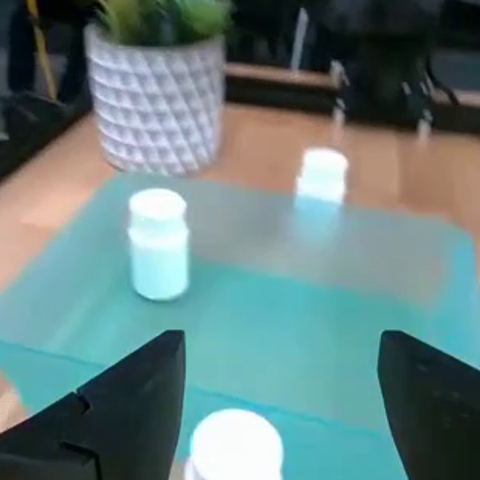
Prompt: Depth of the bottle seen at (158, 206) from the viewer?
Response: 33.0 centimeters or so.

Prompt: 6 centimeters wide hole, the bottle seen at (158, 206) pass or not
(Y/N)
Response: Y.

Prompt: How long is the bottle seen at (158, 206), as best you can tell?
Response: It measures roughly 7.8 centimeters.

